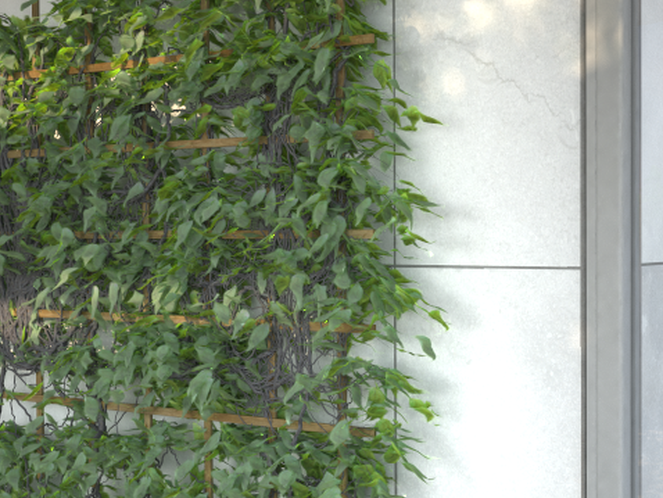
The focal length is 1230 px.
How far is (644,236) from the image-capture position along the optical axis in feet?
8.05

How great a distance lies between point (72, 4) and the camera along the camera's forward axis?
3.11m

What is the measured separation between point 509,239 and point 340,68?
53 centimetres

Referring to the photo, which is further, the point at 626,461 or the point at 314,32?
the point at 314,32

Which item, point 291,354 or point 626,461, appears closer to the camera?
point 626,461

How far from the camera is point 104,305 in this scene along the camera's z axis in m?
3.23

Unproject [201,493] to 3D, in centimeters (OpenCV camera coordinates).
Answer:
(-31, 59, 302)

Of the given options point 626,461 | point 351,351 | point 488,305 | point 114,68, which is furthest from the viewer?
point 114,68

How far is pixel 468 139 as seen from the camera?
268cm

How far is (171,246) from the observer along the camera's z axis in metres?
2.93

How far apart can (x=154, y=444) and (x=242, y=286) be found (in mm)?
431

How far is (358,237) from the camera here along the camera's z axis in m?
2.67

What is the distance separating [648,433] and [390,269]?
2.18 ft

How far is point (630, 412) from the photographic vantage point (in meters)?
2.47

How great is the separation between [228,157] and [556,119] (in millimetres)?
841

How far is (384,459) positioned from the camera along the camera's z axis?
8.76 feet

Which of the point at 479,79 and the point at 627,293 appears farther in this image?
the point at 479,79

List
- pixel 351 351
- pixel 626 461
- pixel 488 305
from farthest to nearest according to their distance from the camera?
pixel 351 351 > pixel 488 305 > pixel 626 461

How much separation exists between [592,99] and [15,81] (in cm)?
161

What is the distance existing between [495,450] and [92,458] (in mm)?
1016

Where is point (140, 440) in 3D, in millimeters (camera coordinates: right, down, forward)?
(-468, 473, 3087)

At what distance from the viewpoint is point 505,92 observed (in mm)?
2618

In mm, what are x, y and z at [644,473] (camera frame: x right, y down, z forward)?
(636, 458, 2458)
